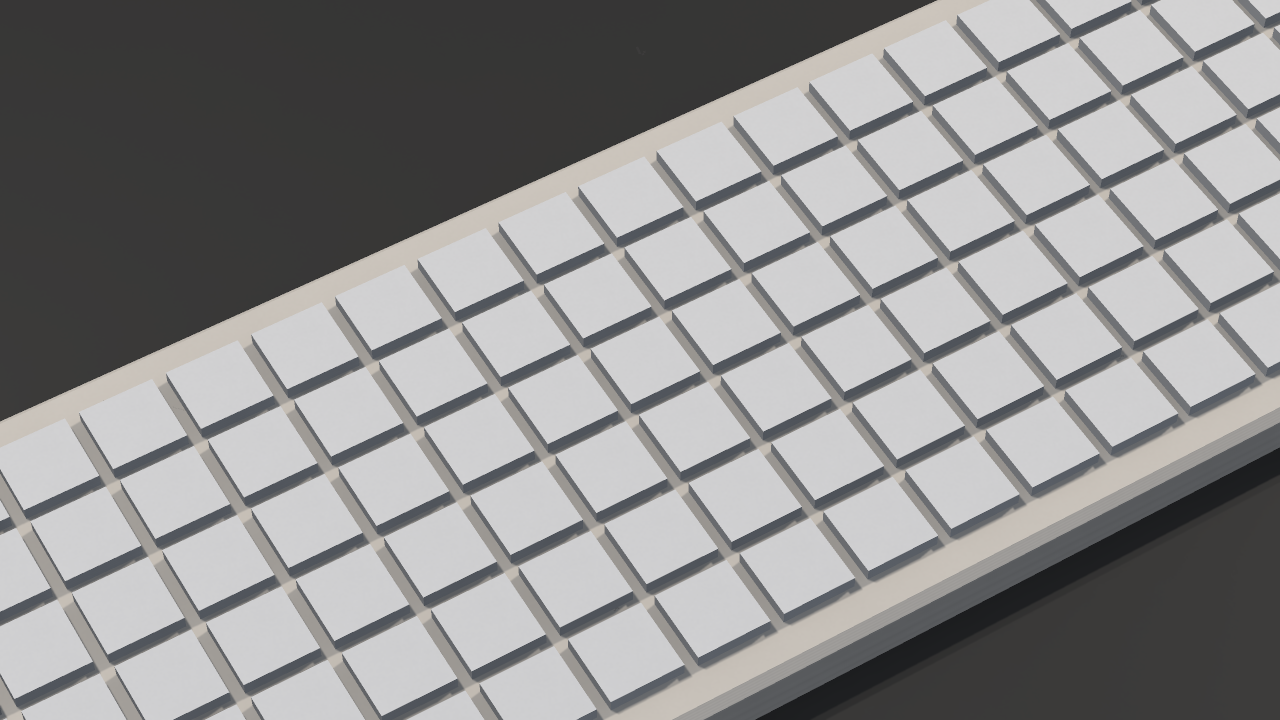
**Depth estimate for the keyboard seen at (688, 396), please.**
653 mm

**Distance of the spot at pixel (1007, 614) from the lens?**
642 mm

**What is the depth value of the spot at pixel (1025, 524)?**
638 mm

